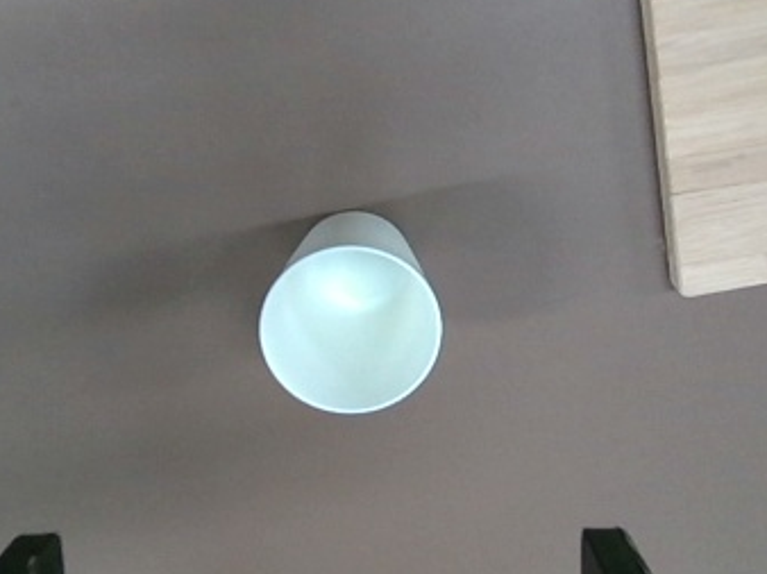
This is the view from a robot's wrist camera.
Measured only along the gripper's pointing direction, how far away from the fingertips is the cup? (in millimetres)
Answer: 282 millimeters
